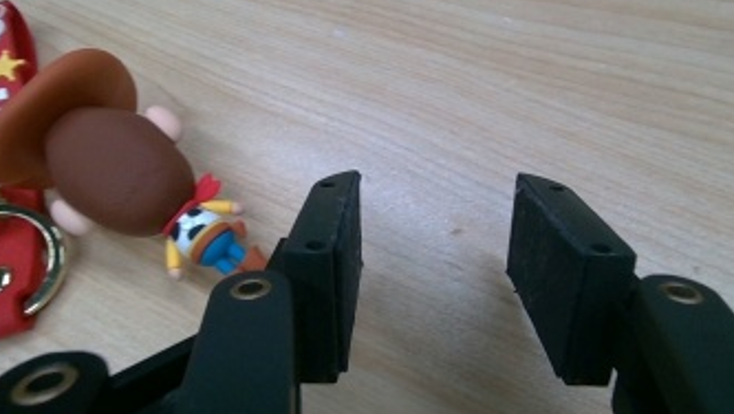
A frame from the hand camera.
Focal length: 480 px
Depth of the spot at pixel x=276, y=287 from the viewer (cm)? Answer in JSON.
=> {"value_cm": 6.9}
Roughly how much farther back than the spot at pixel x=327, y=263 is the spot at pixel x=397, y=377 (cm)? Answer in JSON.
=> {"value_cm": 3.4}
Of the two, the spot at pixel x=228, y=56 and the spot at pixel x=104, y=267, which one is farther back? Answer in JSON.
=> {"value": "spot at pixel x=228, y=56"}
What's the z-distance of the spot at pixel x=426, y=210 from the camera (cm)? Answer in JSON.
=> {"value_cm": 12.2}
